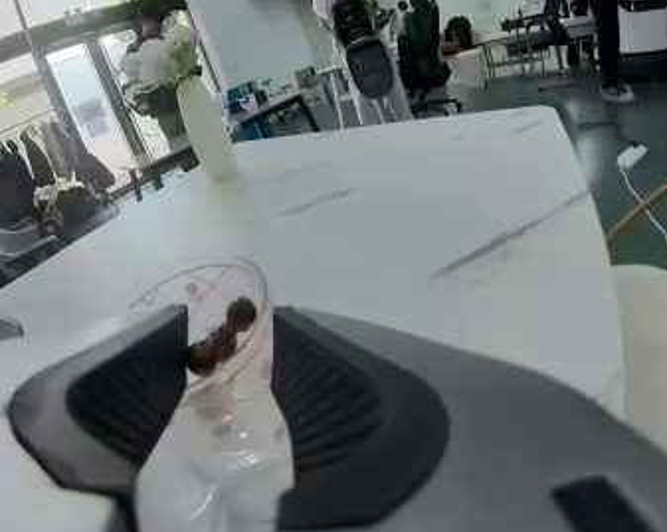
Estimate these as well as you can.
Question: the depth at the spot at 309,36 in meters? Format: JSON
Answer: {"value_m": 4.79}

Question: When you look at this photo, can you tell me which of the two, the spot at 159,218 or the spot at 313,82, is positioned farther away from the camera that took it? Format: JSON
Answer: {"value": "spot at 313,82"}

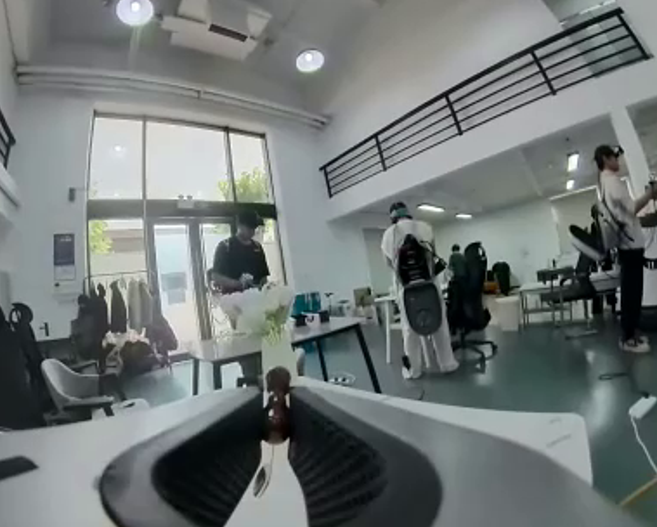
Question: the depth at the spot at 439,134 in meters? Format: JSON
Answer: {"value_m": 3.95}

Question: When you look at this photo, can you tell me which of the two, the spot at 392,144 or the spot at 96,399, is positioned farther away from the camera that took it? Format: JSON
Answer: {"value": "spot at 392,144"}

